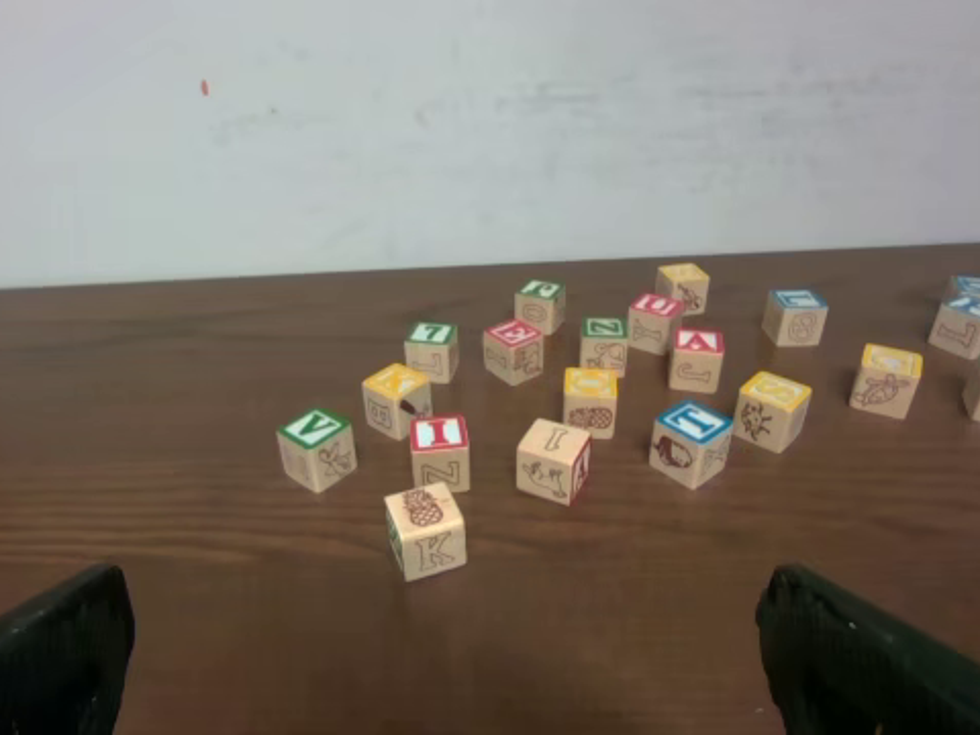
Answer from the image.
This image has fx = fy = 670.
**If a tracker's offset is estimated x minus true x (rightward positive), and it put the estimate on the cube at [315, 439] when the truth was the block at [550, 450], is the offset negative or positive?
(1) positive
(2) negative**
(2)

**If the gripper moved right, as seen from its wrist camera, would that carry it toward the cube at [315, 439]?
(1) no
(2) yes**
(1)

